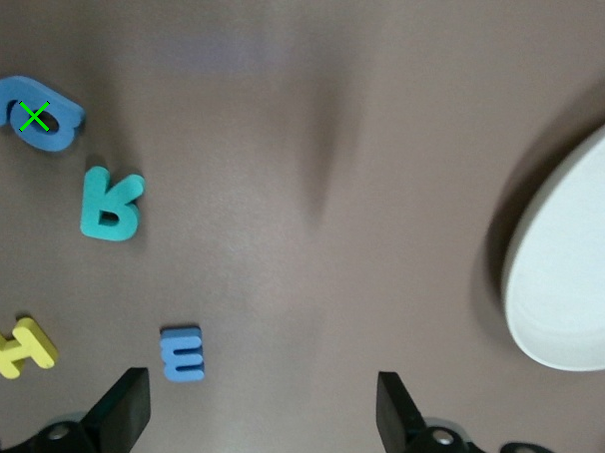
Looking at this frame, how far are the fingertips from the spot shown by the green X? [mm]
151 millimetres
